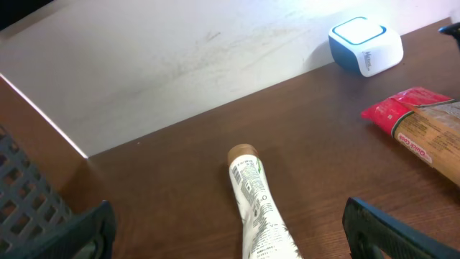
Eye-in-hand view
The gripper should point straight at the white tube @ column 269, row 243. How far must it move in each in-plane direction? I need it in m. Roughly is fine. Just the number. Count right and up as positive.
(0.04, -0.12)

Must the jaws be moved left so they line up with the tan cap?
nope

How far forward until the jaws are level with the white tube @ column 269, row 243? I need it in m. Roughly is fine. Just the number.
0.08

how much further forward from the fingertips to the tan cap
I need it in m. Roughly is fine. Just the number.
0.22

